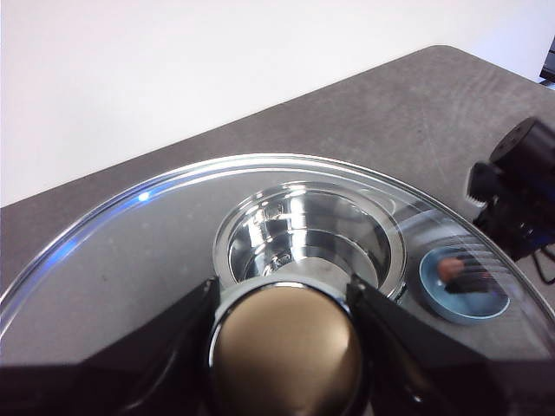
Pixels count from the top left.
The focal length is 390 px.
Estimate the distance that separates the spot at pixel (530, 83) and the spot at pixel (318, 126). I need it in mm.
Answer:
533
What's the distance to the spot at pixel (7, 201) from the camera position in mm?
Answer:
789
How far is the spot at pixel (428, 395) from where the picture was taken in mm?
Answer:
76
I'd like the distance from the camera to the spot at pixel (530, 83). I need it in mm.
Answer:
957
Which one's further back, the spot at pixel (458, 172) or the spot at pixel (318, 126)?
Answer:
spot at pixel (318, 126)
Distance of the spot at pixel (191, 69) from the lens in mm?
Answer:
818
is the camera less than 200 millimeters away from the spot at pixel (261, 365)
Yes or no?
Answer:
Yes
